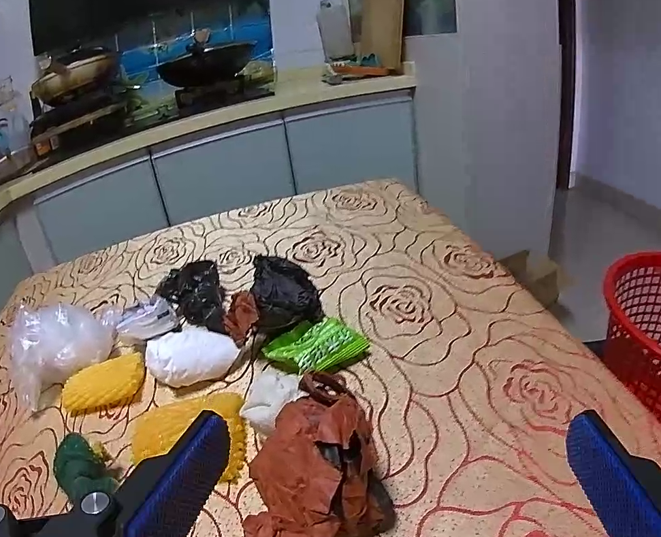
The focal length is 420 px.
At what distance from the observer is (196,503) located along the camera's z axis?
0.285 feet

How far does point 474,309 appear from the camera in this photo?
0.332 metres

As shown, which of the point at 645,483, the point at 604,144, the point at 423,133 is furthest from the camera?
the point at 604,144

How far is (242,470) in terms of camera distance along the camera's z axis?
23.3 cm

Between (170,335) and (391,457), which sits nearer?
(391,457)

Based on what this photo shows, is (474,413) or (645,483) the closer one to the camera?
(645,483)

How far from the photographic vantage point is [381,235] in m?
0.469

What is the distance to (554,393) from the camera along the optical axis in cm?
23.9

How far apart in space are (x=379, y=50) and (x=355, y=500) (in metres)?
1.246

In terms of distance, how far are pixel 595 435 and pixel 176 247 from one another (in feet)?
1.770

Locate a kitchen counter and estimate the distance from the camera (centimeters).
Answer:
(305,89), 112.6 centimeters

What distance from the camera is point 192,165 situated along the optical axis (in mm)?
1035

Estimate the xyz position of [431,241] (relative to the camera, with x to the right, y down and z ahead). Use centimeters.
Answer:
(10.8, -3.0, 44.2)

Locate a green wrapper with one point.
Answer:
(315, 350)

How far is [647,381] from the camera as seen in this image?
0.273m

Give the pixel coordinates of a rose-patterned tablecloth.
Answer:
(465, 326)

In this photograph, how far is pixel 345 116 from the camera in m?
1.109

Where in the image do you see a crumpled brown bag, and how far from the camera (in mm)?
(322, 476), 161 mm

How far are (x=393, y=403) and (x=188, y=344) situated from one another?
0.156 m

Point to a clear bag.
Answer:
(56, 339)

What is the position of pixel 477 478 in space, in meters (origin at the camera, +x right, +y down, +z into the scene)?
(0.078, 0.116, 0.200)

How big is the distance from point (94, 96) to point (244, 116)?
1.511 ft
